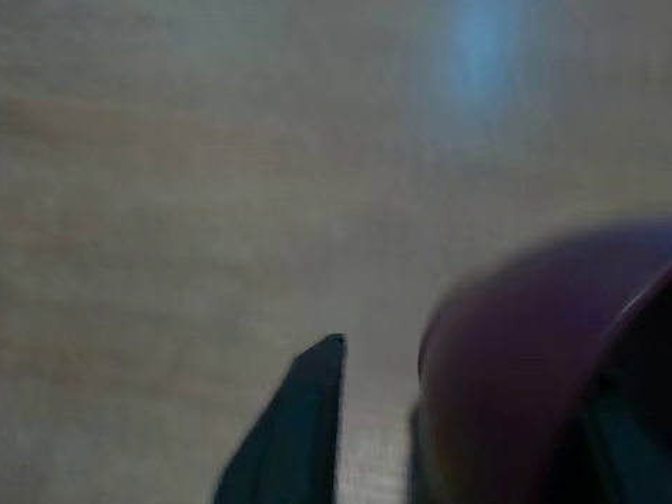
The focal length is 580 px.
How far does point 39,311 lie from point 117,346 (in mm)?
32

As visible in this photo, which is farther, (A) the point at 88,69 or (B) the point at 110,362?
(A) the point at 88,69

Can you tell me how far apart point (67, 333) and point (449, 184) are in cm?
14.7

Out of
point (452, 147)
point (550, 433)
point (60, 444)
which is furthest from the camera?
point (452, 147)

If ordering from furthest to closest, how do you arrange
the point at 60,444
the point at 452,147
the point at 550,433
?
the point at 452,147, the point at 60,444, the point at 550,433

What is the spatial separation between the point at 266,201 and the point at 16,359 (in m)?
0.099

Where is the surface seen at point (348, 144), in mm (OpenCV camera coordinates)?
(6, -44, 242)

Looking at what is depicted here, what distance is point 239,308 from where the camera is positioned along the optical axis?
0.194 meters

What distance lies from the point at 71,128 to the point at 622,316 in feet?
0.779

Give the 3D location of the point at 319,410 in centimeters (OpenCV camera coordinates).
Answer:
(-0.2, 2.2, 8.0)

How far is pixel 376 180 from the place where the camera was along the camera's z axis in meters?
0.229

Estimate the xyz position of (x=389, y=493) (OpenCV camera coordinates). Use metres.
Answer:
(0.015, 0.067, 0.156)

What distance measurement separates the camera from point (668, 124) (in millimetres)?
249

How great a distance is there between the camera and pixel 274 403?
83 mm

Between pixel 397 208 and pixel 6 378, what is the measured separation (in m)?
0.142

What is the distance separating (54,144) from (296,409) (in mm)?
206

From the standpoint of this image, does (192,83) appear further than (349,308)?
Yes

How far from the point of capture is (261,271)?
204 millimetres

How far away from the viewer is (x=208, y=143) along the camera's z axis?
0.243 m

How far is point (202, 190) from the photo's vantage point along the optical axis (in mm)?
227

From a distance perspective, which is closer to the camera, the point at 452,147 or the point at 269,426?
the point at 269,426

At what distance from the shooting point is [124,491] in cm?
15.9

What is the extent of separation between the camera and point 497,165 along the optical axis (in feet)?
0.767
